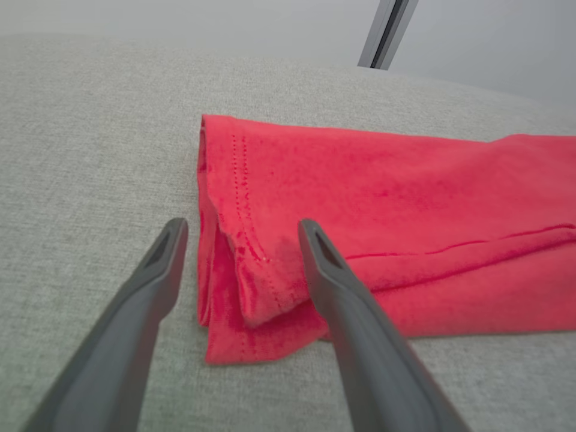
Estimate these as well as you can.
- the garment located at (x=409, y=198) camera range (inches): 7
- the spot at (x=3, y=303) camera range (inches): 4
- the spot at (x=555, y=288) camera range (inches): 6
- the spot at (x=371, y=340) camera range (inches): 3
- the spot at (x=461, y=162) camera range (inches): 8
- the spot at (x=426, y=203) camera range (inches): 7
